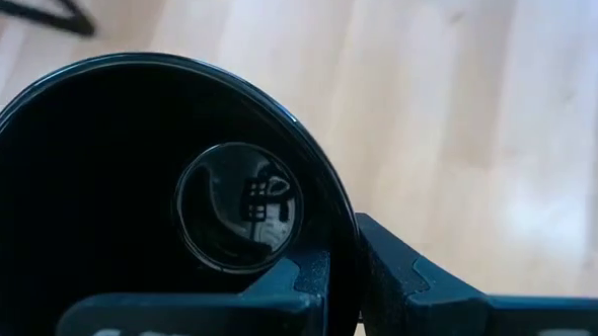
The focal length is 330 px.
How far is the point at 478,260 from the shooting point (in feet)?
0.82

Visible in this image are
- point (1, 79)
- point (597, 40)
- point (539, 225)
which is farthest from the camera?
point (597, 40)

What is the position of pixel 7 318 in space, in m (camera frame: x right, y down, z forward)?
(-0.089, 0.046, 0.102)

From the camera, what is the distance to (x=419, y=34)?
27.4 centimetres

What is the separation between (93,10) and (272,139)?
0.20 m

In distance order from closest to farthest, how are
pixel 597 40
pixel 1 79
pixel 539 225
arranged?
pixel 1 79 < pixel 539 225 < pixel 597 40

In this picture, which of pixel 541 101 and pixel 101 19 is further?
pixel 541 101

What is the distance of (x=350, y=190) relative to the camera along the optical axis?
0.25 m

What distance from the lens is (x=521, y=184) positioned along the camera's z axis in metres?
0.27

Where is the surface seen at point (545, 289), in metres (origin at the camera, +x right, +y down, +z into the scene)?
(0.198, 0.098, 0.254)

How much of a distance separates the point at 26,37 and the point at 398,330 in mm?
300

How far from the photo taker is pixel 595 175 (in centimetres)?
27.5

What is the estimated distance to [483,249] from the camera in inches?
9.94

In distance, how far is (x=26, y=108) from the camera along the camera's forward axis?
0.301 ft

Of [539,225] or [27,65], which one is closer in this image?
[27,65]

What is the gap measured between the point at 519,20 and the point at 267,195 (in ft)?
0.96

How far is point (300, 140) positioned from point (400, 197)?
189 mm

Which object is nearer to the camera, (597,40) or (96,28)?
(96,28)

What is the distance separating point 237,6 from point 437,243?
24.2 centimetres

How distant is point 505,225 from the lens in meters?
0.26

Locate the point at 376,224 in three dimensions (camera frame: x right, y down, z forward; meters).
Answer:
(0.023, 0.017, 0.096)

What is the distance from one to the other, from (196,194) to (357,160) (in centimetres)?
13.4

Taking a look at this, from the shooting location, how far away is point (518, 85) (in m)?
0.28
